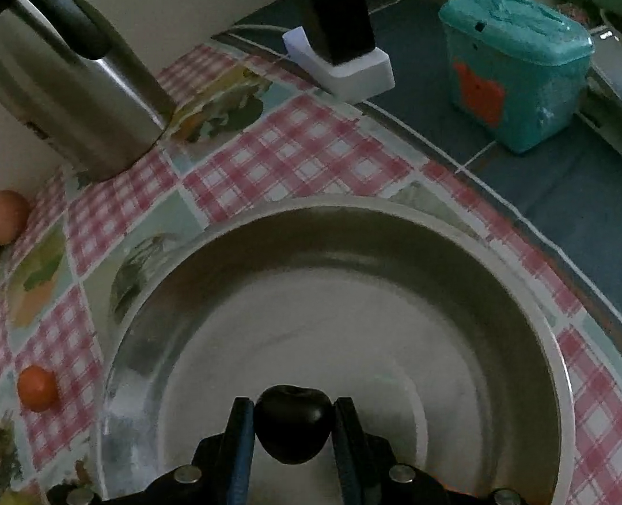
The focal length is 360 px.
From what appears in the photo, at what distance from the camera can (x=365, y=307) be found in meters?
0.17

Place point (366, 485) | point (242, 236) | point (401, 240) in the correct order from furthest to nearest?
point (242, 236), point (401, 240), point (366, 485)

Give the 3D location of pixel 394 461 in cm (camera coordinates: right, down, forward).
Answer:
(2.3, 5.4, 8.0)

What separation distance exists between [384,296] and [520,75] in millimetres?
144

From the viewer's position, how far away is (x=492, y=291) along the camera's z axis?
5.31 inches

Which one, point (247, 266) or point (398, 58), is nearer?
point (247, 266)

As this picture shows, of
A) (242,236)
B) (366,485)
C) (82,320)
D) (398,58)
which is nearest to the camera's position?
(366,485)

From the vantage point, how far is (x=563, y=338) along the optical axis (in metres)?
0.14

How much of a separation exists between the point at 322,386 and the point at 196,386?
0.07m

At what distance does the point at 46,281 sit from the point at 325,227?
27.9cm

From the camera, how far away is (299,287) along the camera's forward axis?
0.620 feet

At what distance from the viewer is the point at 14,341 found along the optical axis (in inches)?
10.03

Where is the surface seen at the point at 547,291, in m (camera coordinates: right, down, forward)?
(0.123, 0.014, 0.152)

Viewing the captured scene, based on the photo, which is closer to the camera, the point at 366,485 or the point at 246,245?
the point at 366,485

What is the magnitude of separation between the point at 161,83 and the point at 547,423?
1.593 ft

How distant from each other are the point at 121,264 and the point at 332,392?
0.19 metres

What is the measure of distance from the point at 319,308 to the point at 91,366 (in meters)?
0.17

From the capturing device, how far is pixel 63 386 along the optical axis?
21.0 centimetres

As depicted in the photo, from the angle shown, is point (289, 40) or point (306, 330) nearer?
point (306, 330)

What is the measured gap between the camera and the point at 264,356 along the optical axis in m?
0.18

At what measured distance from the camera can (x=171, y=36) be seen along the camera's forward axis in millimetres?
377

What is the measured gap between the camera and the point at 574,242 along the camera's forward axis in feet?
0.52

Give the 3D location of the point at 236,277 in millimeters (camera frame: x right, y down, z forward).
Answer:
(-41, 14, 193)
